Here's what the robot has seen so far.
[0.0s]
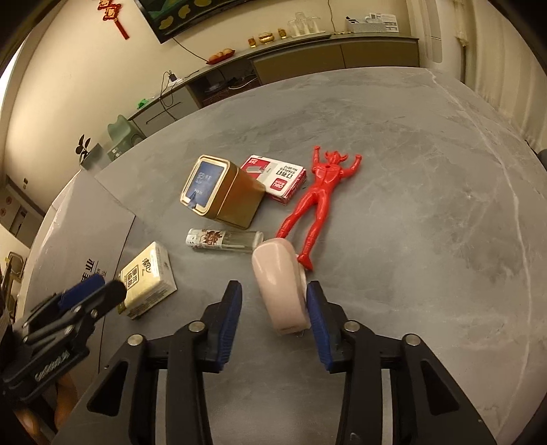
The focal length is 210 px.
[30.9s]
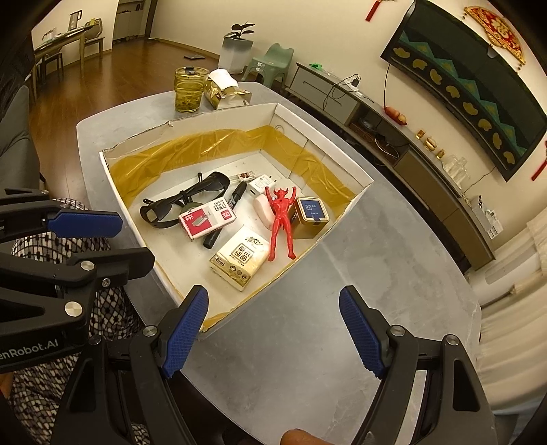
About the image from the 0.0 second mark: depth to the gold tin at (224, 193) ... 155 millimeters
